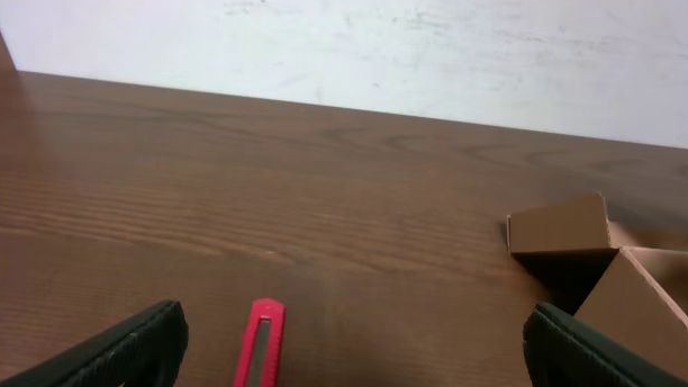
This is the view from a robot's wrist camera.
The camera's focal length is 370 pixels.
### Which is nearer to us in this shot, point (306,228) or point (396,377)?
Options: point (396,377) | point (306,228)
point (396,377)

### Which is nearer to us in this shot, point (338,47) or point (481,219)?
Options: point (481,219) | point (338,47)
point (481,219)

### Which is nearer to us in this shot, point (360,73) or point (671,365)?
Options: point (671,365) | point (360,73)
point (671,365)

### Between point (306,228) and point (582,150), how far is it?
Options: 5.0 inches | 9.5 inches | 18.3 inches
18.3 inches

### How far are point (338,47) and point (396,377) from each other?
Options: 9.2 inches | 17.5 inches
17.5 inches

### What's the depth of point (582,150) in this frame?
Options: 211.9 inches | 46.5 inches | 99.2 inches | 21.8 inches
21.8 inches

